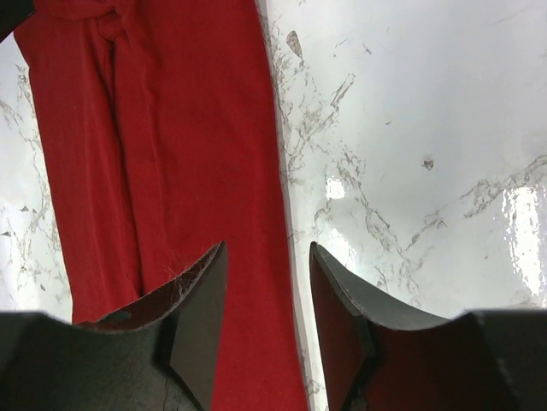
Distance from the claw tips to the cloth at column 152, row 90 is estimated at 0.151m.
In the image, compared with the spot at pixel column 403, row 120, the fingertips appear lower.
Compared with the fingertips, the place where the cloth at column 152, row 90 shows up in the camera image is higher.
